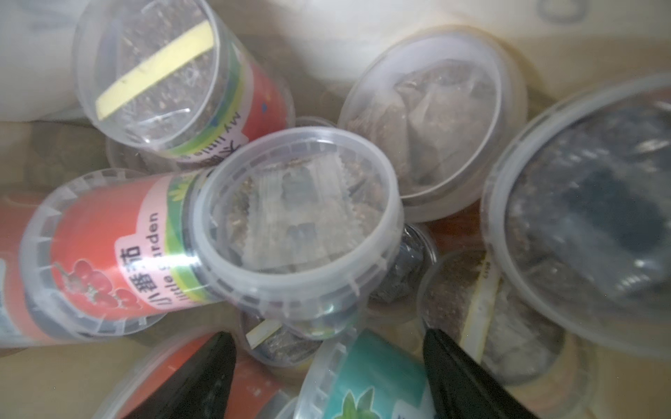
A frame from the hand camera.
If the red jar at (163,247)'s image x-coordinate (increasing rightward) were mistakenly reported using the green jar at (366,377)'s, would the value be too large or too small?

too large

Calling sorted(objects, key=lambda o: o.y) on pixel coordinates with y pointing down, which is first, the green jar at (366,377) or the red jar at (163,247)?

the red jar

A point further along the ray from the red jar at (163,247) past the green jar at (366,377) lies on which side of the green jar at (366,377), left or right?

right

